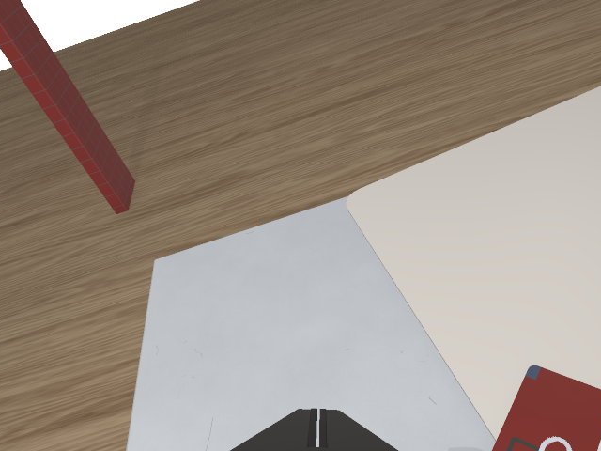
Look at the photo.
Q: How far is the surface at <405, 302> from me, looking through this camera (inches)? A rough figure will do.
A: Approx. 11 in.
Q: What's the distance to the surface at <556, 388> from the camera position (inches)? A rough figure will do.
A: Approx. 8 in.
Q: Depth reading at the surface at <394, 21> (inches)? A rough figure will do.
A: Approx. 101 in.
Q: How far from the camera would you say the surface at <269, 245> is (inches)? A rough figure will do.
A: Approx. 13 in.
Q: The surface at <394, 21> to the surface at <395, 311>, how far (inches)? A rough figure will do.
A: Approx. 102 in.
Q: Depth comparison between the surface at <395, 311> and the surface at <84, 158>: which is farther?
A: The surface at <84, 158>.
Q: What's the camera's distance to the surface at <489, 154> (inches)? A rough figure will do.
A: Approx. 13 in.
